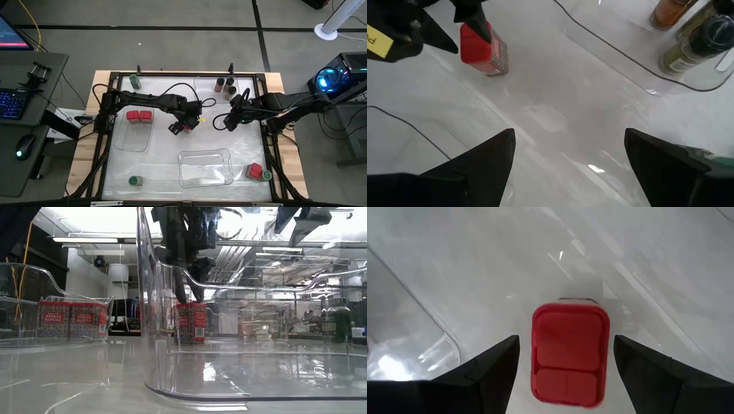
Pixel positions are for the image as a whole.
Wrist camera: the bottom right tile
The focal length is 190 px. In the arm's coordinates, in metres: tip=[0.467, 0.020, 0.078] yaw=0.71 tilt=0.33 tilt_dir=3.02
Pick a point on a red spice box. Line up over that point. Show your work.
Red spice box: pixel (570, 352)
Where the gripper would land: (568, 344)
Offset right in the picture: about 0.001 m
Offset up in the picture: about -0.005 m
Picture right, in the arm's axes = (cos(yaw), sin(yaw)) = (cos(0.71), sin(0.71)) = (0.758, 0.652)
Picture up, in the arm's axes = (-sin(yaw), cos(yaw)) = (-0.652, 0.758)
Move = offset right * picture right + offset up * picture up = 0.001 * (0.758, 0.652) + (-0.005) * (-0.652, 0.758) = (0.004, -0.003) m
Goal = tip + move = (0.467, 0.020) + (0.004, -0.003) = (0.471, 0.017) m
Distance to move = sqrt(0.004^2 + (-0.003)^2) = 0.005 m
Already lined up (within 0.02 m)? 0.005 < 0.02, so yes
